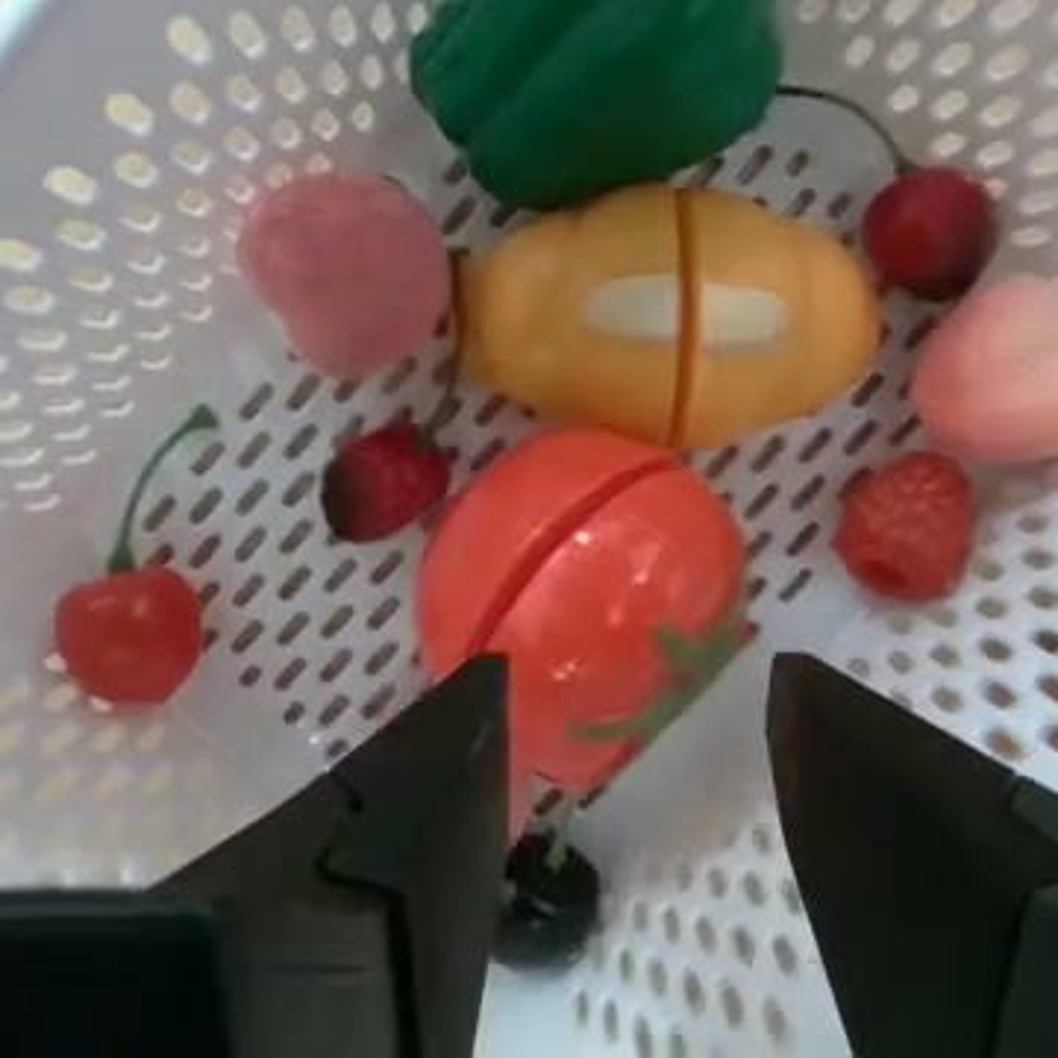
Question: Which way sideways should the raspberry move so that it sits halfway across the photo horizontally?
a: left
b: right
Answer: a

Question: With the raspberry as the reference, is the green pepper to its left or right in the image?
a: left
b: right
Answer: a

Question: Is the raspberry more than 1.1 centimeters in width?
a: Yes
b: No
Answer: a

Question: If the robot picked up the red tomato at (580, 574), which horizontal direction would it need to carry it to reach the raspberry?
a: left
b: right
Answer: b

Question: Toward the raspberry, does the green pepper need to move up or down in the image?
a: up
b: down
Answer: b

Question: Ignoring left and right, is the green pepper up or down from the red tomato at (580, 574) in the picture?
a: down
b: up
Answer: b

